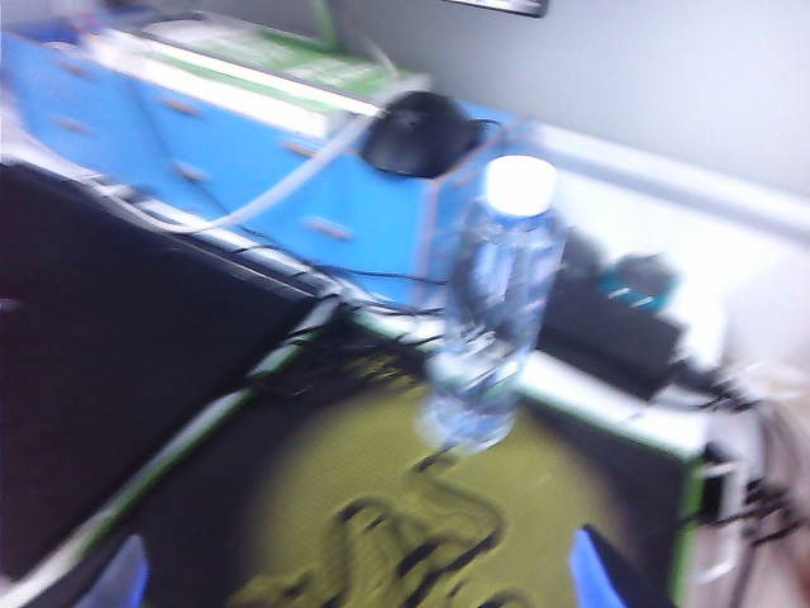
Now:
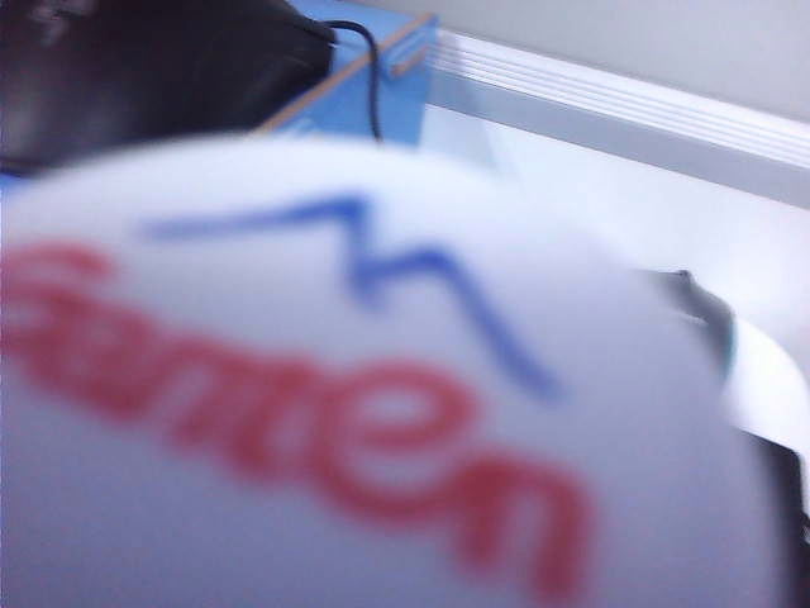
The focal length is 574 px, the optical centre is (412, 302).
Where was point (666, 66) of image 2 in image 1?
[649, 142]
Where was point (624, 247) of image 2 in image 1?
[628, 240]
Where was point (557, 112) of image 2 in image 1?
[591, 164]
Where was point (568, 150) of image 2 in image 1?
[597, 184]
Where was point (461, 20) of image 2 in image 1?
[542, 116]
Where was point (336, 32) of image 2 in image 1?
[482, 124]
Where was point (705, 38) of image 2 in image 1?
[668, 129]
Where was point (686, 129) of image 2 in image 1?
[660, 175]
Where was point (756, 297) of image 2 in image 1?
[702, 269]
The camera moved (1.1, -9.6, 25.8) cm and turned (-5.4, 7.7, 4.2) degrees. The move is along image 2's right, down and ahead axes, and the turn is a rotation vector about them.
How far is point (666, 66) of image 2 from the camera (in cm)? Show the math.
Match in image 1: (649, 142)
Lens distortion: small
Without the rotation = (649, 142) rotated by (5.4, -7.7, -4.2) degrees = (555, 76)
Shift in x = 555 - 666 = -111 px
Pixels from centre = 555 - 412 = 143 px
Depth = (focal length * move right - pixels from centre * move ahead) / shift = (574 * 1.1 - 143 * 25.8) / (-111) = (631.4 - 3689.4) / (-111) = -3058 / (-111) = 27.5 cm
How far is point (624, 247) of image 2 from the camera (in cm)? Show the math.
Match in image 1: (628, 240)
Lens distortion: small
Without the rotation = (628, 240) rotated by (5.4, -7.7, -4.2) degrees = (539, 175)
Shift in x = 539 - 624 = -85 px
Pixels from centre = 539 - 412 = 127 px
Depth = (focal length * move right - pixels from centre * move ahead) / shift = (574 * 1.1 - 127 * 25.8) / (-85) = (631.4 - 3276.6) / (-85) = -2645.2 / (-85) = 31.1 cm
